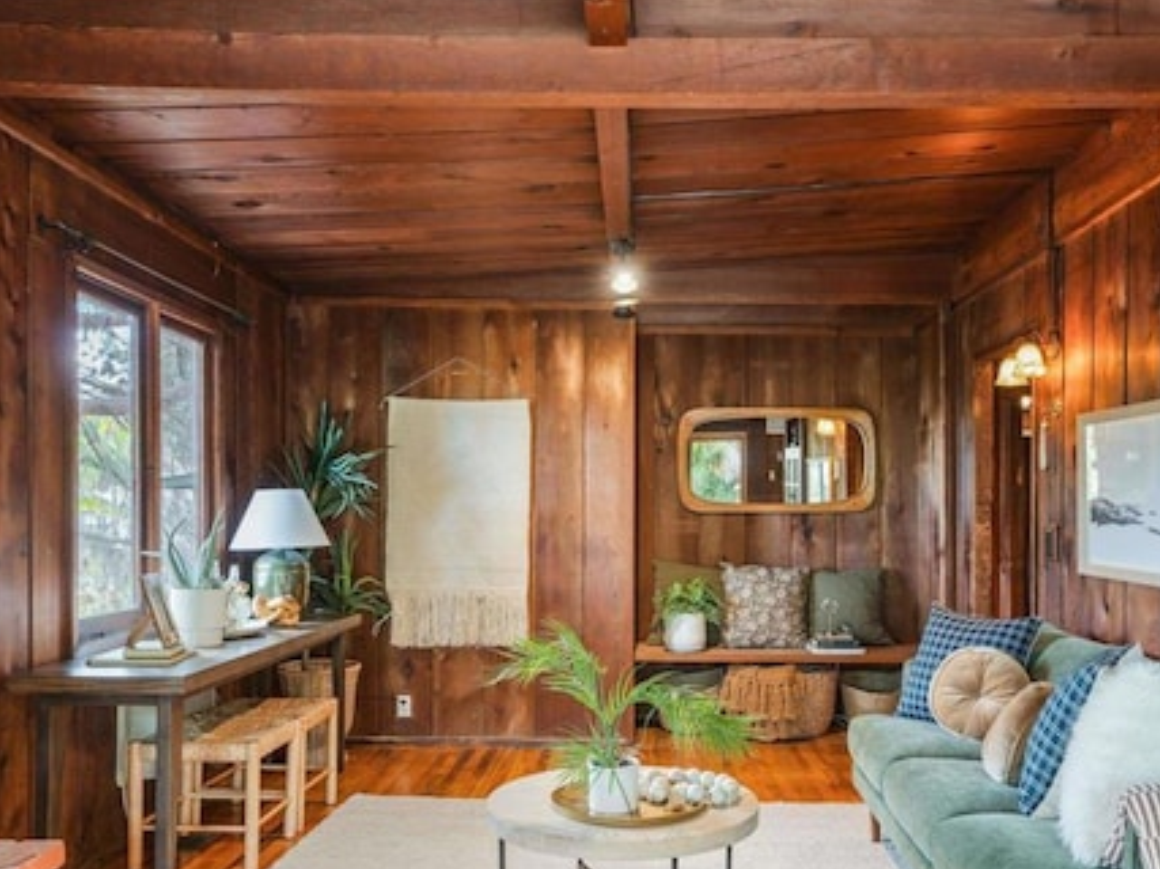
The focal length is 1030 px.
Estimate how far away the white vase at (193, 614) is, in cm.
374.8
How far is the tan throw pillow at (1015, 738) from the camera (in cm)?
314.2
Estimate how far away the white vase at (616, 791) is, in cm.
273.4
